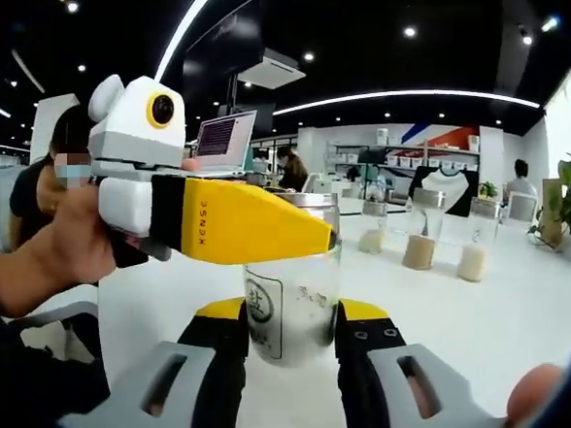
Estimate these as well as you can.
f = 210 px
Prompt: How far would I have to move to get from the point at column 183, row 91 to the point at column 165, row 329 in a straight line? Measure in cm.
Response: around 108.7 centimetres

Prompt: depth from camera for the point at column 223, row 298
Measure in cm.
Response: around 19.1 centimetres

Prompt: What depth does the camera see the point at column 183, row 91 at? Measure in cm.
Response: around 82.0 centimetres

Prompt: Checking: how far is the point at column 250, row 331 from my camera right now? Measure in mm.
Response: around 98 millimetres

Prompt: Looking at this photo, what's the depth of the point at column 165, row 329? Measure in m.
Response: around 0.130 metres

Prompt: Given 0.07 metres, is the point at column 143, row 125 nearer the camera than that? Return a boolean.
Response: false

